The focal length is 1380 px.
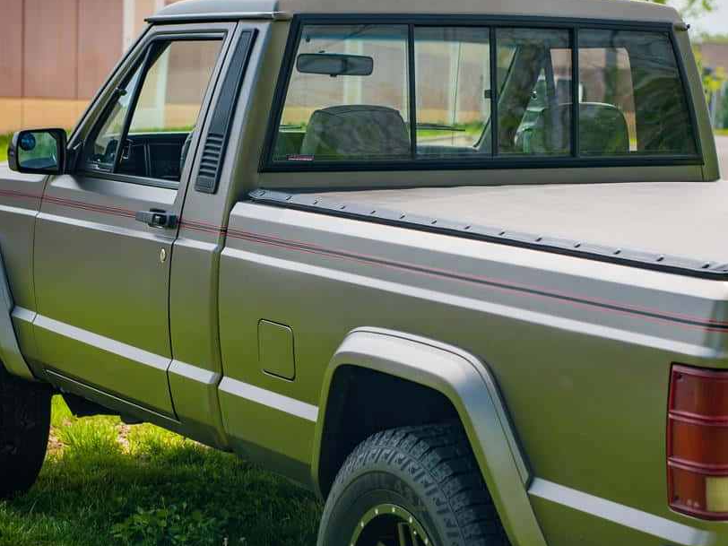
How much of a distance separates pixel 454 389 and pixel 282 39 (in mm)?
1695

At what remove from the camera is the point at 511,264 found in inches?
131

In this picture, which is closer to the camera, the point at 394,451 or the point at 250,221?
the point at 394,451

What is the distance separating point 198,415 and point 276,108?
41.0 inches

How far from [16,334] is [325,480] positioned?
2103mm

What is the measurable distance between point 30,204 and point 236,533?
1561 millimetres

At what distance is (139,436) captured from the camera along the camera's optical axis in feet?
23.2

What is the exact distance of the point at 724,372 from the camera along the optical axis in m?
2.79

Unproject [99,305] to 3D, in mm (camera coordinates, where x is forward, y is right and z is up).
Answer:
(5065, -967, -118)

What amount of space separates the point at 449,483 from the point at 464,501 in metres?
0.06

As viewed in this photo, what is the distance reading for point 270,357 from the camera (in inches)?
164

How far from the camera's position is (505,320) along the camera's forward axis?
3277mm

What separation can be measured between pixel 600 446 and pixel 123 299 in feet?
7.68

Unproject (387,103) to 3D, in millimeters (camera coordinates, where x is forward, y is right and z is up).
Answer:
(4799, 83, 586)

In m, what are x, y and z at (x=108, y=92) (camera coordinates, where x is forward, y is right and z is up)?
(5.34, -0.98, 0.69)

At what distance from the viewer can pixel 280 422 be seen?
13.6 feet

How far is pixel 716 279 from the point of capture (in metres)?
2.86

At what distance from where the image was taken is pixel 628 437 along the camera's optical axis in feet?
9.74

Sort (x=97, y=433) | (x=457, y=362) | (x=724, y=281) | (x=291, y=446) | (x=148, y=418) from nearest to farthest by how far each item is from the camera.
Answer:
(x=724, y=281), (x=457, y=362), (x=291, y=446), (x=148, y=418), (x=97, y=433)

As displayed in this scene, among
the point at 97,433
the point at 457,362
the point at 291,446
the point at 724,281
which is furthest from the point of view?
the point at 97,433

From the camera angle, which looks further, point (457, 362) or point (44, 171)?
point (44, 171)

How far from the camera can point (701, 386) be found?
9.20 feet

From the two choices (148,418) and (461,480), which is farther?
(148,418)
